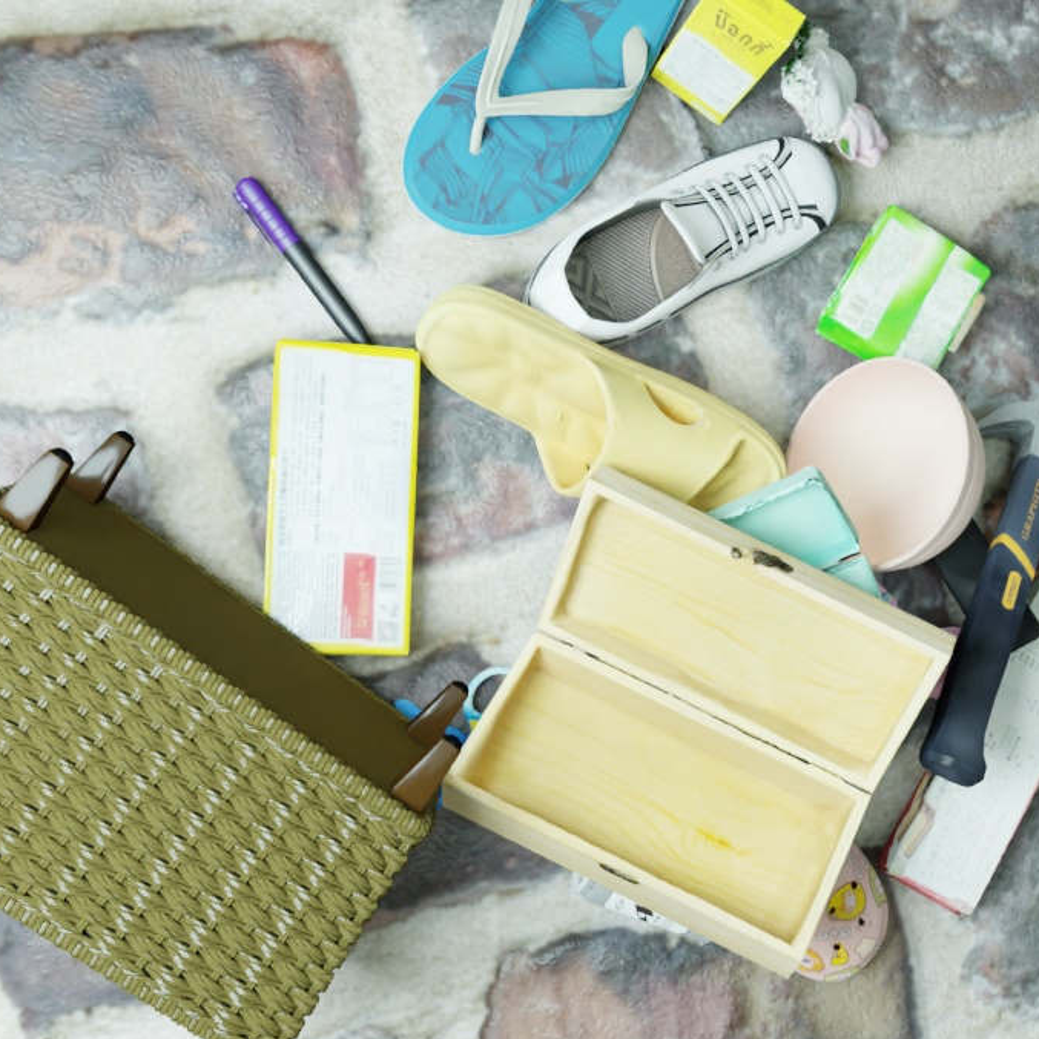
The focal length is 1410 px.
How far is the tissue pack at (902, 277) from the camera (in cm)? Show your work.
Edges: (938, 232), (862, 360)
Actual span across the view ≈ 11.0 cm
Span in pixels = √((938 - 862)² + (360 - 232)²) = 149 px
Depth = focal length · actual span / span in pixels = 1410 · 11.0 / 149 = 104.1 cm
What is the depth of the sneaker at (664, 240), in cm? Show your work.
Edges: (536, 310), (831, 162)
Actual span across the view ≈ 22.4 cm
Span in pixels = √((831 - 536)² + (310 - 162)²) = 330 px
Depth = focal length · actual span / span in pixels = 1410 · 22.4 / 330 = 95.7 cm
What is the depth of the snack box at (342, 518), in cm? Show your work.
Edges: (348, 343), (334, 654)
Actual span across the view ≈ 20.3 cm
Span in pixels = √((348 - 334)² + (654 - 343)²) = 311 px
Depth = focal length · actual span / span in pixels = 1410 · 20.3 / 311 = 92.0 cm
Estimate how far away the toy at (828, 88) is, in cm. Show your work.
Edges: (798, 39), (880, 161)
Actual span across the view ≈ 10.6 cm
Span in pixels = √((880 - 798)² + (161 - 39)²) = 147 px
Depth = focal length · actual span / span in pixels = 1410 · 10.6 / 147 = 101.7 cm
